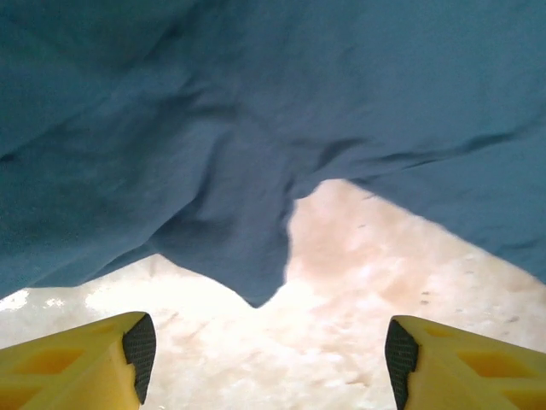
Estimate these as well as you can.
my fingertips and the blue cloth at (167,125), less than 0.054 m apart? Answer: no
